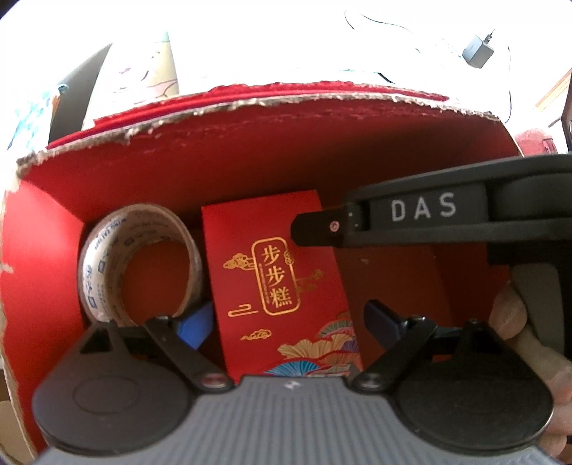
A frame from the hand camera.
[request] What's the 3D distance the red cardboard box seen at column 322, row 168 to the small red carton seen at column 275, row 279? No need to be exact.
[reply] 72 mm
[request] Estimate the camera's range to the small red carton seen at column 275, row 279. No need to be exact.
[reply] 143 mm
[request] Estimate, in the real 3D scene, the distance from the spot at column 240, row 170 to the spot at column 499, row 107. No need to be exact.
[reply] 552 mm
[request] How far does the camera sit from the red cardboard box seen at column 322, row 168? No need to be exact.
[reply] 158 mm
[request] Which is farther from the spot the photo was taken from, the spot at column 301, row 32 or the spot at column 242, row 268?
[reply] The spot at column 301, row 32
[request] Can you measure the spot at column 301, row 32 to the spot at column 181, row 76? No need to be exact.
[reply] 193 mm
[request] How far is the spot at column 499, row 107 from where the picture was taken? No need to be exact.
[reply] 371 mm
